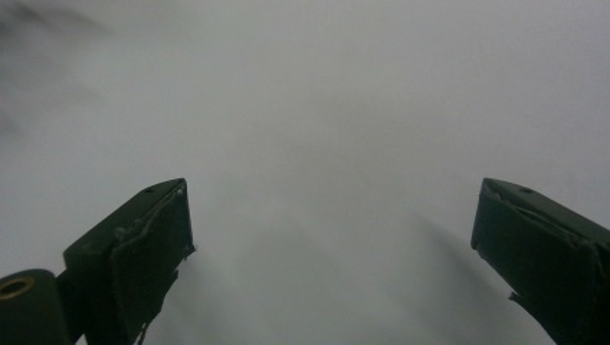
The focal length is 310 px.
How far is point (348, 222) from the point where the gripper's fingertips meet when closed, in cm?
1.5

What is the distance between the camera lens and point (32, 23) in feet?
0.70

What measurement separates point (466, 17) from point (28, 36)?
0.909 ft

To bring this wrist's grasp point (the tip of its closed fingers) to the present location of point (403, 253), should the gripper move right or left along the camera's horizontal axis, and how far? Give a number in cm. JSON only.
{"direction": "right", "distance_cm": 2.6}

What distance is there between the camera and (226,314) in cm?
10.4

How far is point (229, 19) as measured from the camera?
0.20 meters

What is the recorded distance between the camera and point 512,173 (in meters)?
0.12

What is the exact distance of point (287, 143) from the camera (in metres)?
0.14

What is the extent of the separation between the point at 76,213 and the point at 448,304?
0.15 m

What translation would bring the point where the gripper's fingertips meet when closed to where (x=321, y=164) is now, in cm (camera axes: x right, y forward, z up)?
(-0.2, 2.0, 1.0)

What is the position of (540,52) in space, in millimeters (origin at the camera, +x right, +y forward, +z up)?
(119, 157, 61)

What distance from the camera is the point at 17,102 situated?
0.17 meters

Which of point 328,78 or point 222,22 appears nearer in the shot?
point 328,78

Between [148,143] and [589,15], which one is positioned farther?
[589,15]

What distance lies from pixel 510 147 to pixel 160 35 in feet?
0.66

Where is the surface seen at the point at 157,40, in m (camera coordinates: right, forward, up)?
(-0.091, 0.192, 0.081)

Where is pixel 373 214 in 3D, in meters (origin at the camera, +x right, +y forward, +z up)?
(0.026, 0.118, -0.016)

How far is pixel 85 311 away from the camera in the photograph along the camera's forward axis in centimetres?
5.8

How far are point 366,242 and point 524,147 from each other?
79 mm

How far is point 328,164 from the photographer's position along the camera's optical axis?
0.13m

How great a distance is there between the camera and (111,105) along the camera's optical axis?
0.16m

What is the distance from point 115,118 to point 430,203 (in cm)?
15.4

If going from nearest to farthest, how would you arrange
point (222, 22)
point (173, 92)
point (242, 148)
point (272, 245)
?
1. point (272, 245)
2. point (242, 148)
3. point (173, 92)
4. point (222, 22)

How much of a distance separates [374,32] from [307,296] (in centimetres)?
14.7

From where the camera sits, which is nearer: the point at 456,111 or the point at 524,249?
the point at 524,249

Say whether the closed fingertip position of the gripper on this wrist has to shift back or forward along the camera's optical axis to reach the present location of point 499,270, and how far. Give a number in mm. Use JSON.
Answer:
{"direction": "back", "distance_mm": 34}

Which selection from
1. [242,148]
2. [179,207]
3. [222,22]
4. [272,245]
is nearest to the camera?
[179,207]
